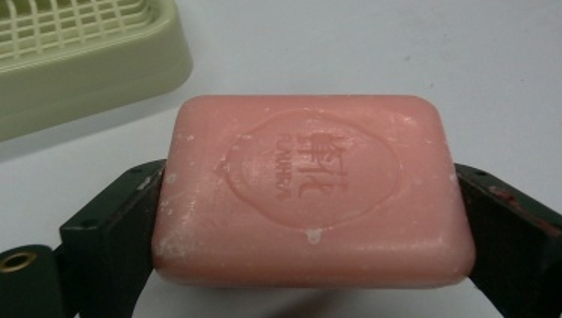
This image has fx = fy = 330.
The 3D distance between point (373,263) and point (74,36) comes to 175 mm.
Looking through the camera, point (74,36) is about 160 mm away.
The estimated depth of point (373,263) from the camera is 68 mm.
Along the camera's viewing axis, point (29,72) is 124 mm out.
